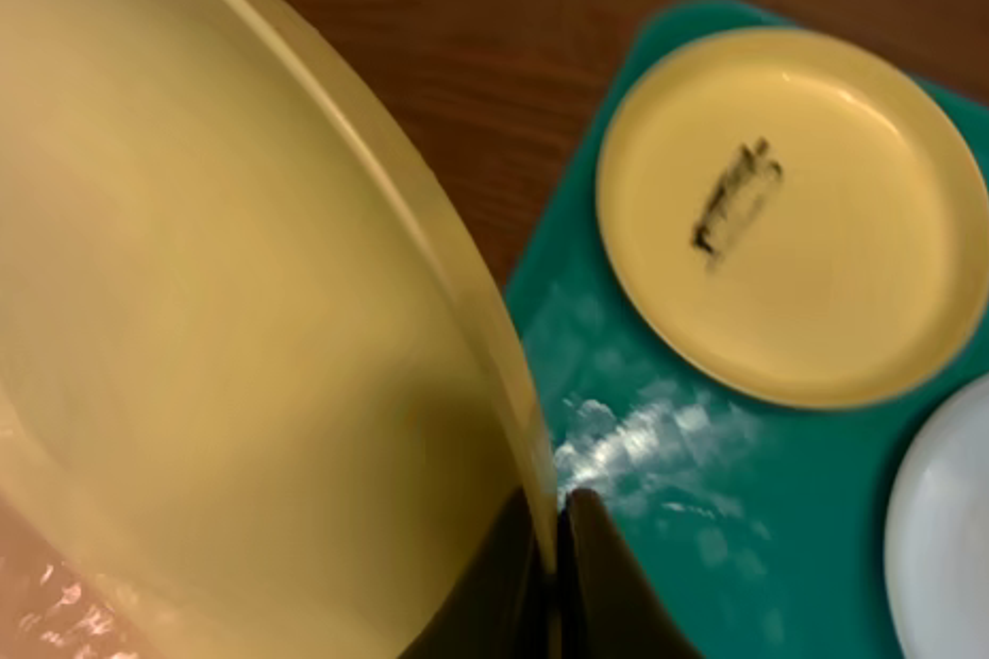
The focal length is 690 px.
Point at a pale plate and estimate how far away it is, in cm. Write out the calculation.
Position in the image: (792, 194)
Edges: (651, 72), (943, 364)
Size in the image = sqrt((943 - 651)^2 + (364 - 72)^2) = 413 px
True size: about 18.7 cm
Depth = focal length * true size / size in the image = 690 * 18.7 / 413 = 31.2 cm
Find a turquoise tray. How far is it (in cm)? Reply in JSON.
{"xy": [743, 481], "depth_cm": 29.7}
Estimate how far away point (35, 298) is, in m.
0.116
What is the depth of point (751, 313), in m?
0.314
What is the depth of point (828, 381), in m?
0.303
